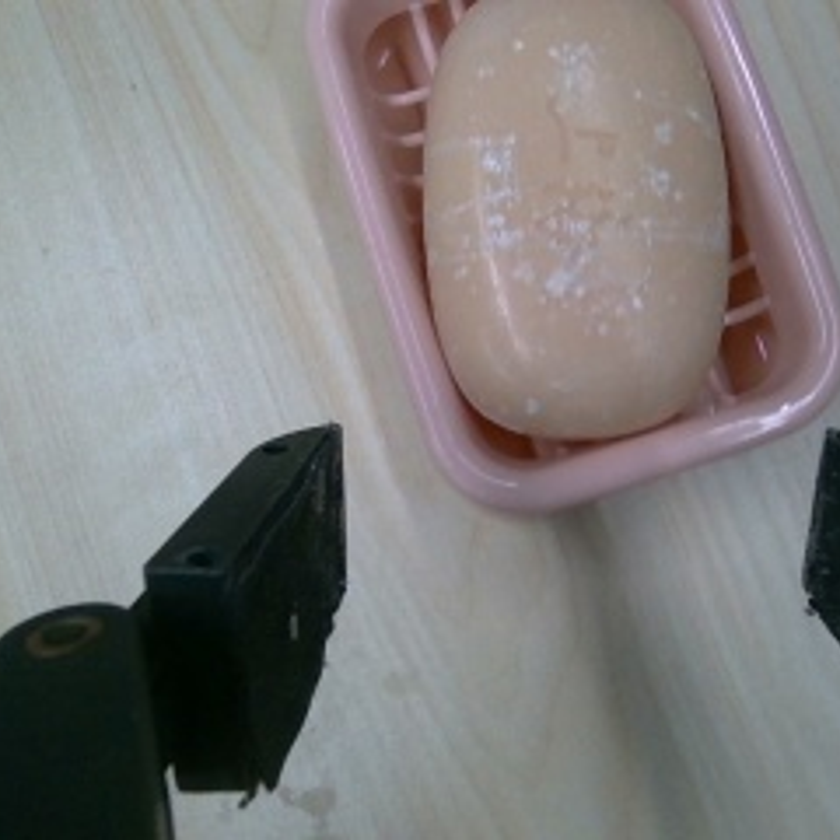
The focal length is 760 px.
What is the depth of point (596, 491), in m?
0.14
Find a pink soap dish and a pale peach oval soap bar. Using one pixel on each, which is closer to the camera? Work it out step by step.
Pink soap dish: at (372, 36), depth ≈ 15.8 cm
Pale peach oval soap bar: at (572, 183), depth ≈ 13.6 cm
Compare the depths: 13.6 < 15.8
Answer: pale peach oval soap bar
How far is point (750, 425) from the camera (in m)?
0.14
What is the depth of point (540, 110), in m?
0.14
